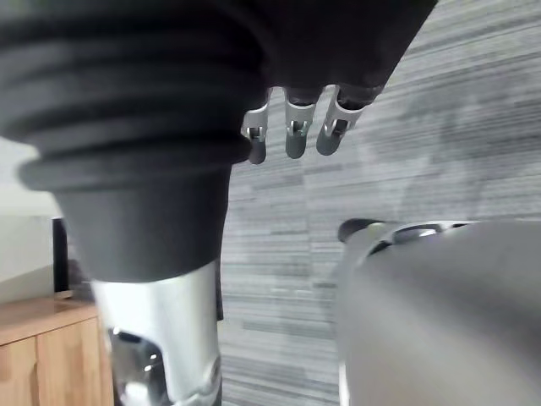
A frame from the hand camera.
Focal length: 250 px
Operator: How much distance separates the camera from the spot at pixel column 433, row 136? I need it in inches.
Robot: around 20.7in
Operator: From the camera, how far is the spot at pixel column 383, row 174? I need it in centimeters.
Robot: around 55.9cm
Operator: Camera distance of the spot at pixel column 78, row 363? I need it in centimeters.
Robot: around 78.2cm
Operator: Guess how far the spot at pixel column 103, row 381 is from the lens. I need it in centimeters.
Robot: around 83.9cm
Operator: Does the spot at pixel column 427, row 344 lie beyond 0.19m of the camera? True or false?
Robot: false
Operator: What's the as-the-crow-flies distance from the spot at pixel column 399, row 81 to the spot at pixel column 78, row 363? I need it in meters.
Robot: around 1.161m
